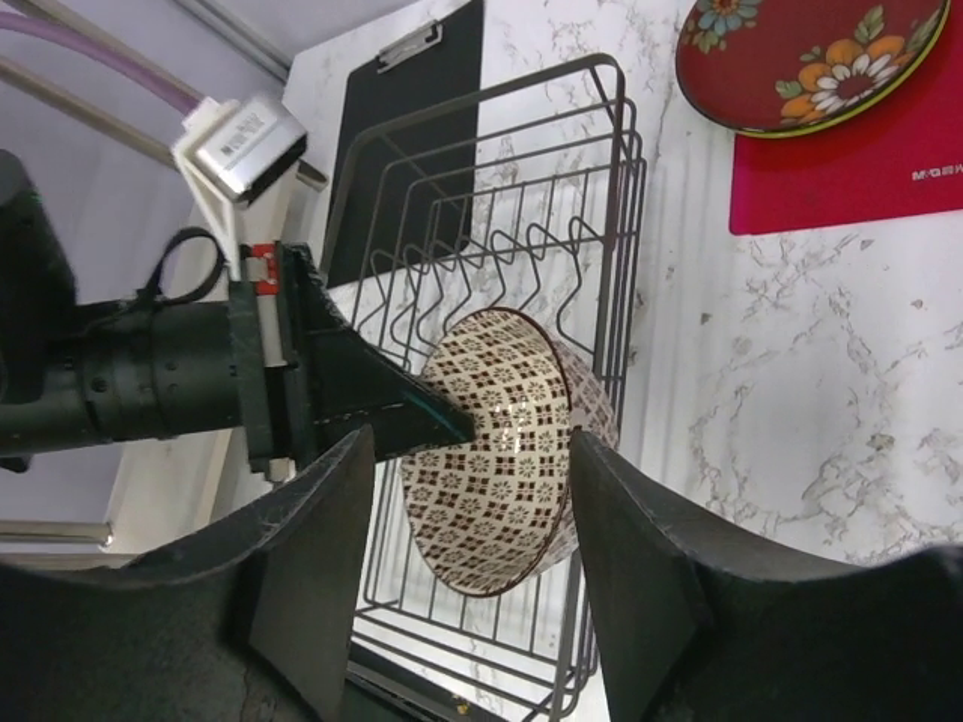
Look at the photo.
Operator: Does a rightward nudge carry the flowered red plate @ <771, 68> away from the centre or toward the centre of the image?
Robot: away from the centre
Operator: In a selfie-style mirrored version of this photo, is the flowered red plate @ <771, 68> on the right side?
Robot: no
